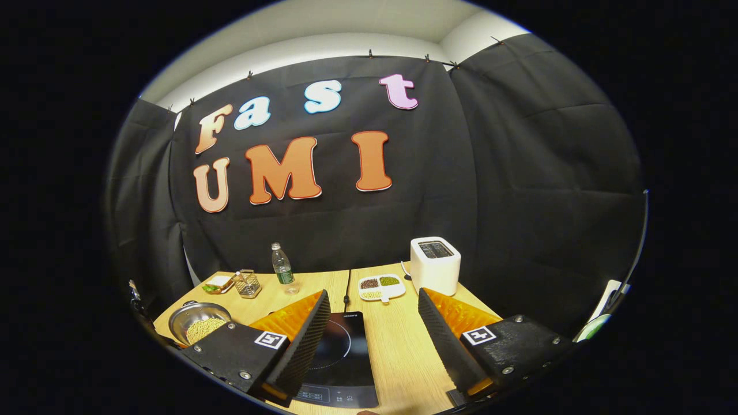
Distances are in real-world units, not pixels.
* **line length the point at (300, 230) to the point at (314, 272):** 25.8 centimeters
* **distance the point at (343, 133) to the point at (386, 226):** 54.3 centimeters
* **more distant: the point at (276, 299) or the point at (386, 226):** the point at (386, 226)
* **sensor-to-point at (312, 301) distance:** 12.4 centimeters
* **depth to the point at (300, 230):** 84.3 centimeters
